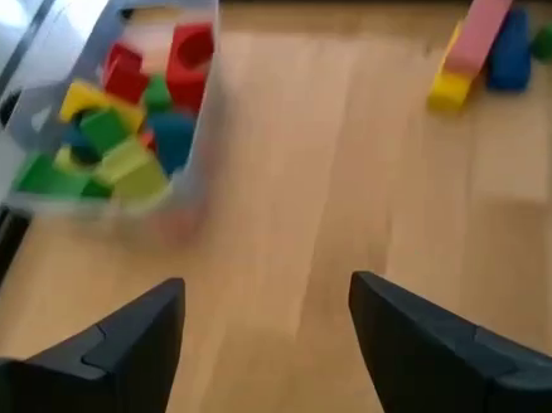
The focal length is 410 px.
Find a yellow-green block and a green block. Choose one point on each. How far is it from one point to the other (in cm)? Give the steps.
Yellow-green block: at (130, 170), depth ≈ 25.3 cm
Green block: at (105, 131), depth ≈ 30.6 cm
Difference across the image ≈ 4.7 cm
Depth difference = 30.6 - 25.3 = 5.3 cm
Total distance = √(difference across the image² + depth difference²) = √(4.7² + 5.3²) = 7.1 cm
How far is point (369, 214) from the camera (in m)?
0.290
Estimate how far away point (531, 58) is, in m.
0.312
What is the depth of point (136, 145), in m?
0.266
